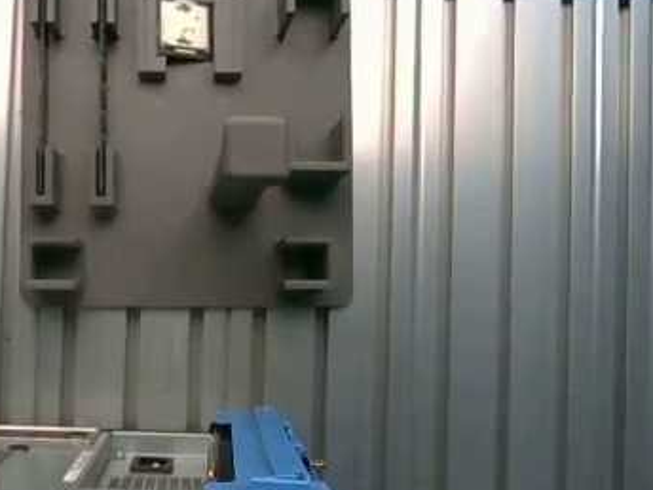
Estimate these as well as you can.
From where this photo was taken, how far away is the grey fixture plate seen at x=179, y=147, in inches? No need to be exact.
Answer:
It's 18 in away.
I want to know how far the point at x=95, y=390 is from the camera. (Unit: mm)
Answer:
Looks like 446 mm.
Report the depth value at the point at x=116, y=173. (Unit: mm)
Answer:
The point at x=116, y=173 sits about 455 mm away.
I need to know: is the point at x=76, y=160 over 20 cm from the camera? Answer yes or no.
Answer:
yes
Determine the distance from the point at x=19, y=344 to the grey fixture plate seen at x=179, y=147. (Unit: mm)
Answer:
Estimated: 157 mm.
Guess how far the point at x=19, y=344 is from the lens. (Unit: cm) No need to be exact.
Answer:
Close to 44 cm.
